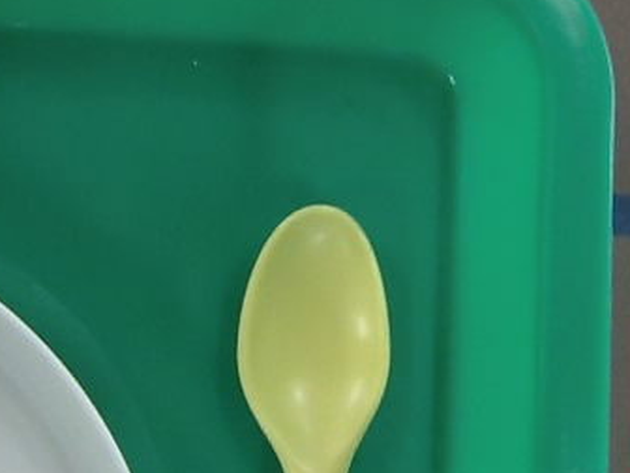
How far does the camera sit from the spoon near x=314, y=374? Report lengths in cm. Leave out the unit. 18.5
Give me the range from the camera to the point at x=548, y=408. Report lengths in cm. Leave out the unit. 18.0
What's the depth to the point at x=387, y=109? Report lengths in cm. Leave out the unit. 19.7
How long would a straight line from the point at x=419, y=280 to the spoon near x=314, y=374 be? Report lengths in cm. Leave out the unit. 3.3
